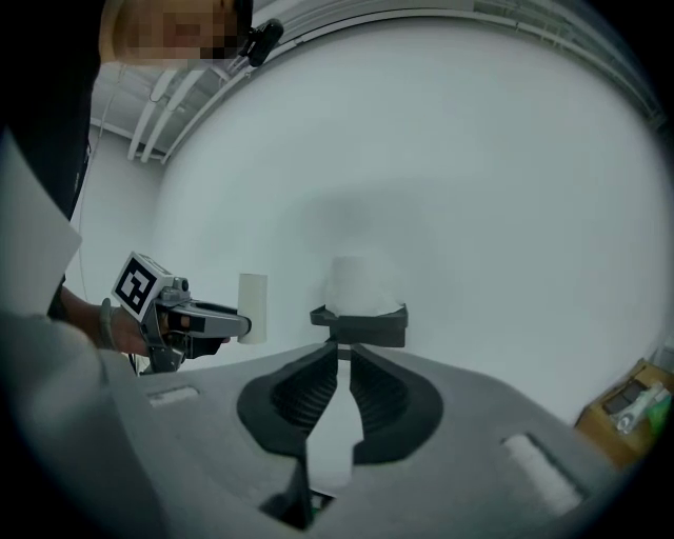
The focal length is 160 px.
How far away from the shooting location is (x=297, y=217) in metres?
0.41

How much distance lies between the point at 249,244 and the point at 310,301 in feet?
0.91

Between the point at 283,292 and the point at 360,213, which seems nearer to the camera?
the point at 360,213

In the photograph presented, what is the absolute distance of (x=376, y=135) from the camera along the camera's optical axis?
33.9cm

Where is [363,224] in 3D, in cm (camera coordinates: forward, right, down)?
(34.4, 5.7, -9.4)

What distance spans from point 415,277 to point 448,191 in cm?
20.1

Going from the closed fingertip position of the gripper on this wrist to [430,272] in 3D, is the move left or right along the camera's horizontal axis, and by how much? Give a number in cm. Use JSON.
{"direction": "right", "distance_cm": 19.1}

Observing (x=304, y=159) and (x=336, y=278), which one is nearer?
(x=336, y=278)

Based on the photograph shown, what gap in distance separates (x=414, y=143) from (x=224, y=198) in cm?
67.4

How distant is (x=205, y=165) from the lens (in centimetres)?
64.2

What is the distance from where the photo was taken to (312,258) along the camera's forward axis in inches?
15.23

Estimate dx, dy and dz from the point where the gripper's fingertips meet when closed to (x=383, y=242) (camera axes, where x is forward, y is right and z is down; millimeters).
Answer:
(221, 104, -105)

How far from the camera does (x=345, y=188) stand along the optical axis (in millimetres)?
361

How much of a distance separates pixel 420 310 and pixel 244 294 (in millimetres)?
317

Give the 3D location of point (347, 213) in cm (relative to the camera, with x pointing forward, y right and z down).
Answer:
(35.9, 2.0, -12.6)

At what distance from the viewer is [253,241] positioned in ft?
1.50

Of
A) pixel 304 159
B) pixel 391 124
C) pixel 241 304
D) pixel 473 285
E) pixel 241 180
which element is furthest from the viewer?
pixel 241 180

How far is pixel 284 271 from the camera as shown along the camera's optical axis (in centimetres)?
41.5

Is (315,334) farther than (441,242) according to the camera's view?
Yes

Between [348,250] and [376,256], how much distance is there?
66 millimetres

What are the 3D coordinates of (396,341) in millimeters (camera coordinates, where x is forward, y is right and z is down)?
(307, 123, 158)

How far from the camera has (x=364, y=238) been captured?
13.48 inches

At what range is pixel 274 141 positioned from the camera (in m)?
0.46

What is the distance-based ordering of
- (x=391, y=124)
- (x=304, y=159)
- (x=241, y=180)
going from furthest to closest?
(x=241, y=180) > (x=304, y=159) > (x=391, y=124)

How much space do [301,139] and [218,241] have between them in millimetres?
473

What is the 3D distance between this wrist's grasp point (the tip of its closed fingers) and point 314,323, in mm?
172

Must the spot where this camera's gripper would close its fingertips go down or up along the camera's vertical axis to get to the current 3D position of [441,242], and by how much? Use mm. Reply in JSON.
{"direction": "up", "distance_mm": 103}
